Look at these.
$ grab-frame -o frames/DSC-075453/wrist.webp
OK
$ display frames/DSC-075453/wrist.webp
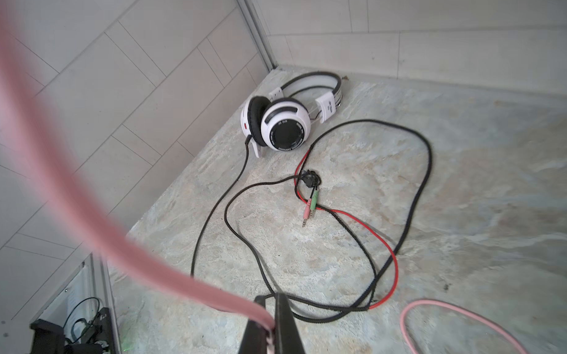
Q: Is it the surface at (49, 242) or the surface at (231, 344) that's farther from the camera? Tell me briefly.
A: My answer is the surface at (49, 242).
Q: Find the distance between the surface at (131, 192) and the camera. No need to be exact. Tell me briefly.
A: The surface at (131, 192) sits about 0.57 m away.
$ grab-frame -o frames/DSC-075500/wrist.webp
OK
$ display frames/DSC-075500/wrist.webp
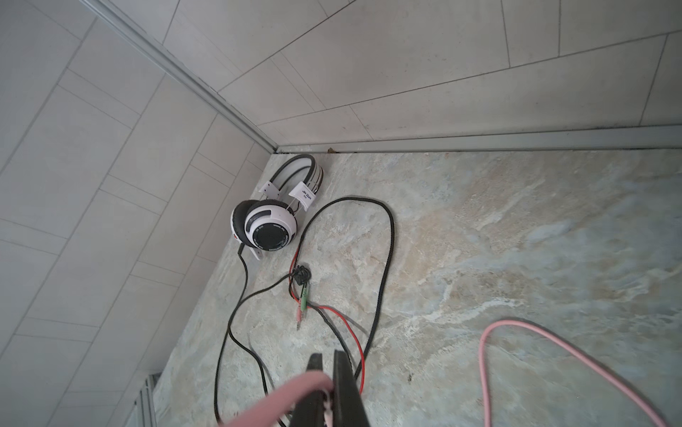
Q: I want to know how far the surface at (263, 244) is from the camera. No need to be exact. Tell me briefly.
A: Somewhere near 0.46 m.
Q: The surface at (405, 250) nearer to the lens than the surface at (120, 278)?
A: yes
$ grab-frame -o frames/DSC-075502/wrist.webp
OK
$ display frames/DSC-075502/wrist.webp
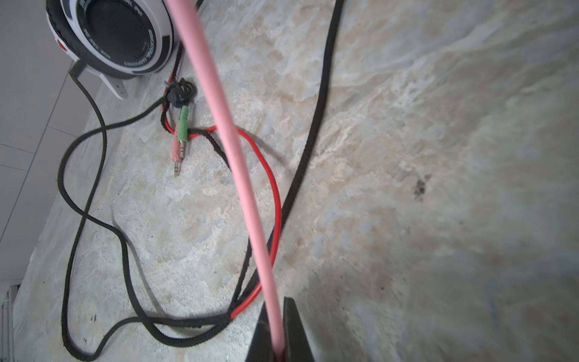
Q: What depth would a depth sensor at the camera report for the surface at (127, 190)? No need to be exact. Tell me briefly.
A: I'd estimate 0.25 m.
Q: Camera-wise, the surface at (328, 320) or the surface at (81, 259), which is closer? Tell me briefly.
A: The surface at (328, 320), I think.
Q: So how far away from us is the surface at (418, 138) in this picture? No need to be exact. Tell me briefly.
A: It's about 0.09 m away.
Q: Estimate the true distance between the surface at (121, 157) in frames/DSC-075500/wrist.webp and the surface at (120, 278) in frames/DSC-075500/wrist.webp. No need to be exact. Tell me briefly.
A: Looks like 0.28 m.
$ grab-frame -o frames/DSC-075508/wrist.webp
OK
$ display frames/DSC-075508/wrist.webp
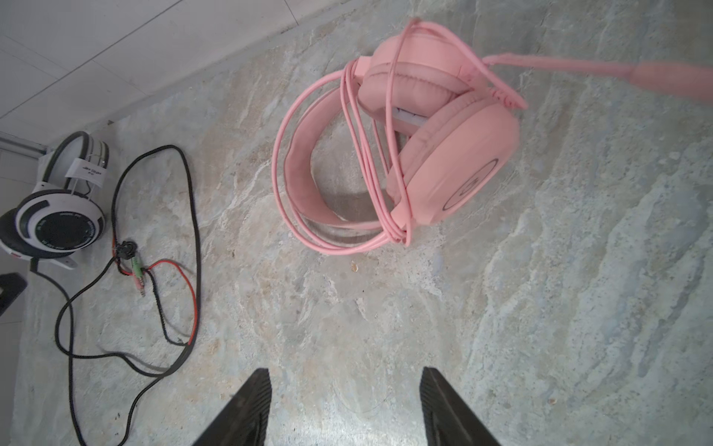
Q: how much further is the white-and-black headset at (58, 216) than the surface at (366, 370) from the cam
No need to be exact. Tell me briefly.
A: It's 0.13 m deeper.
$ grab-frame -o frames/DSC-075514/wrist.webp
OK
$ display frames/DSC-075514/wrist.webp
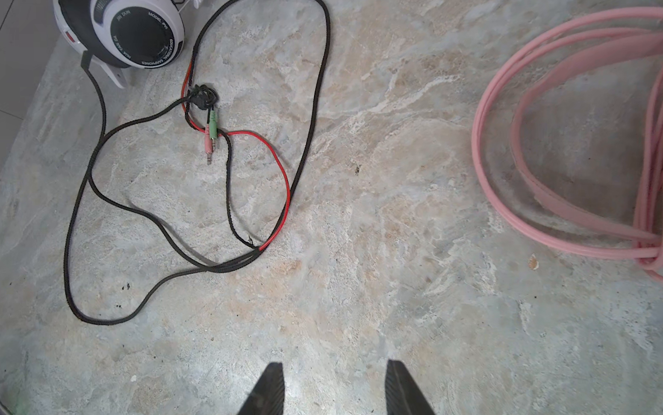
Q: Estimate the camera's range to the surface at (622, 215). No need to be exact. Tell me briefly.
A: That's 0.23 m.
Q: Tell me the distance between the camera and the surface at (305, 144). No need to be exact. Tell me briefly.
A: It's 0.33 m away.
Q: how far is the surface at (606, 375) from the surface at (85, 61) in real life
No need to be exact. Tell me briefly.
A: About 0.62 m.
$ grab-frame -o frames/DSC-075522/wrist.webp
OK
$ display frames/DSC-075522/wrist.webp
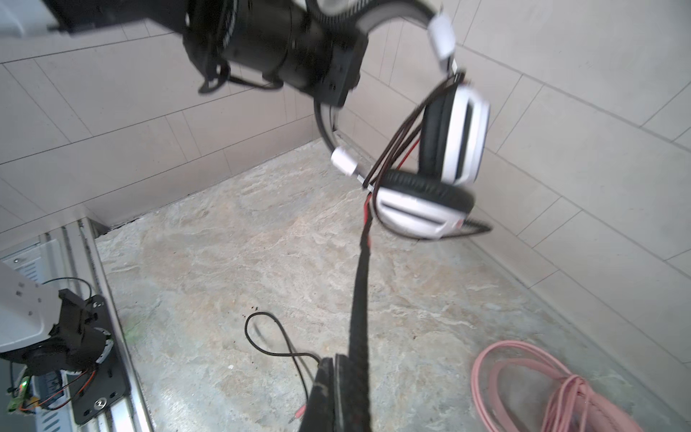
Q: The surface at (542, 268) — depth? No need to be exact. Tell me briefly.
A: Estimated at 0.54 m.
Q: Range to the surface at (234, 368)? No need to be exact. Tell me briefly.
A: 0.43 m from the camera.
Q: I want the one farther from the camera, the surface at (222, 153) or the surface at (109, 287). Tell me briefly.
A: Farther: the surface at (222, 153)
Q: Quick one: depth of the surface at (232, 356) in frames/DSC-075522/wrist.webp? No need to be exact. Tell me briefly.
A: Estimated at 0.44 m.
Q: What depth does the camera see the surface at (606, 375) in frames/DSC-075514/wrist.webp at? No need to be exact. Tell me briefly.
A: Depth: 0.22 m.
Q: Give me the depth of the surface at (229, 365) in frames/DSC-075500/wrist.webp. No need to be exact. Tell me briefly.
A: I'd estimate 0.48 m.
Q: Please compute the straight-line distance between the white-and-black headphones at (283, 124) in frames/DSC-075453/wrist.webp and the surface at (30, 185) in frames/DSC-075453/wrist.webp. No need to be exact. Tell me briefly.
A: About 0.58 m.
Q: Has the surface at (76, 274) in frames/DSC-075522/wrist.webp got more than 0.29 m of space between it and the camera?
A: yes
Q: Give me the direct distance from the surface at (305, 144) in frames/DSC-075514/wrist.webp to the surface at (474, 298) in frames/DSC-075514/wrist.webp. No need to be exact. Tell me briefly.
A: Around 0.22 m.
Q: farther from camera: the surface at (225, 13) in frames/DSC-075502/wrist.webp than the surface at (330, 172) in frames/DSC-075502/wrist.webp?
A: yes
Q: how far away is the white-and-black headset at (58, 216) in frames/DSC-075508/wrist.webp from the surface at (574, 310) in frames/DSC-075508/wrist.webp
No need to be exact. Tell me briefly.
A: Just about 0.67 m.
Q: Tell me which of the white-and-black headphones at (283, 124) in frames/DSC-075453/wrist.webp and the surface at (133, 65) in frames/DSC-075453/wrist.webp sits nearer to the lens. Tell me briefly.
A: The white-and-black headphones at (283, 124) in frames/DSC-075453/wrist.webp.
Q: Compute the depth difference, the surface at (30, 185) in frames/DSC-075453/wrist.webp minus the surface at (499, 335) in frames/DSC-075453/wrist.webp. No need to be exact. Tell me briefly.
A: by 0.22 m
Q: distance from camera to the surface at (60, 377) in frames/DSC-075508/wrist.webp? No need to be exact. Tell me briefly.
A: Approximately 0.47 m.
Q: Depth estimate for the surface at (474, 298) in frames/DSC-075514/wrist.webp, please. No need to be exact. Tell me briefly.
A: About 0.25 m.
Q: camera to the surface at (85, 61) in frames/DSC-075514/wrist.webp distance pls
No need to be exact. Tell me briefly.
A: 0.38 m, roughly.
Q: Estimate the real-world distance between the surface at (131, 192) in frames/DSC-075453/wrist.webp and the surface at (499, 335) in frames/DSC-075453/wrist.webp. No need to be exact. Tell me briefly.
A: That's roughly 0.76 m.
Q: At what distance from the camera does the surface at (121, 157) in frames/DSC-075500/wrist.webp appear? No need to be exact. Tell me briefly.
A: The depth is 0.57 m.
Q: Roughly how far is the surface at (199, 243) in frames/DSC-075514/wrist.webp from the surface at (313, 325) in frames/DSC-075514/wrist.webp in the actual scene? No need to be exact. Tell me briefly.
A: That's roughly 0.17 m.
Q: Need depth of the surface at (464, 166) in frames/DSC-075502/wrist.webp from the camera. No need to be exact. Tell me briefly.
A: Roughly 0.08 m from the viewpoint.
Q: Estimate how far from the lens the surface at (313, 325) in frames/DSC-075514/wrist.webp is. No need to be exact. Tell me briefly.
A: About 0.29 m from the camera.
